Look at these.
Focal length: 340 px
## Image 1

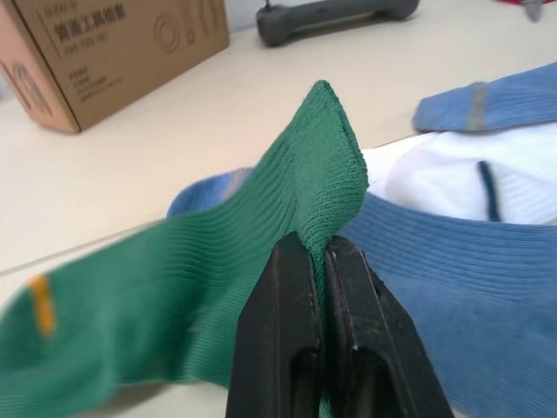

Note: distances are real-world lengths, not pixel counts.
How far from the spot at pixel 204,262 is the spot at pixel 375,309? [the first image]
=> 86 mm
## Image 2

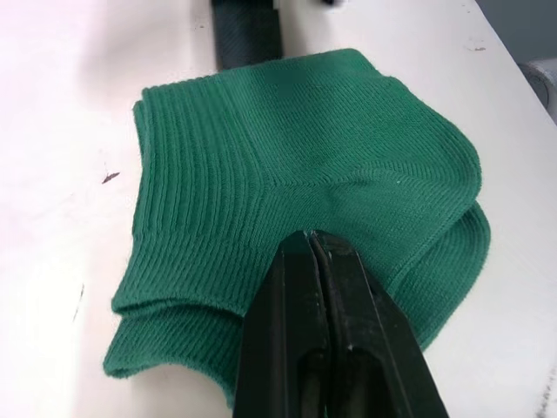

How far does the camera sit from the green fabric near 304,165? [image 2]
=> 108 mm
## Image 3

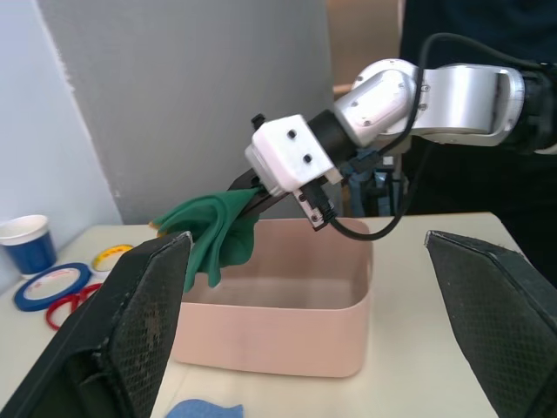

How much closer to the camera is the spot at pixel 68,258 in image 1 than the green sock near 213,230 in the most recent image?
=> 73 mm
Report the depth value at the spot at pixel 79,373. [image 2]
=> 93 mm
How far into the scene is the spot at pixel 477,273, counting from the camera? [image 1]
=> 136 mm
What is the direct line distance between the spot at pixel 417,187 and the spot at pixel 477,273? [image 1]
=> 51 mm
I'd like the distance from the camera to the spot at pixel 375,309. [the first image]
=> 63 mm
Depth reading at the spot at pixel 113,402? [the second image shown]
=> 86 mm
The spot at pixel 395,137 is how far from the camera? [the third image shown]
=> 279 mm
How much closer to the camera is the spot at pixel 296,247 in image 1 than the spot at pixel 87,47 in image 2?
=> 82 mm
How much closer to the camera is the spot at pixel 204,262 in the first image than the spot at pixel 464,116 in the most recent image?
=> 126 mm
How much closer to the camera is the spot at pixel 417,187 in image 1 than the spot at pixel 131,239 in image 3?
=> 511 mm
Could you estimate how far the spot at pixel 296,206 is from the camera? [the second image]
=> 101 mm
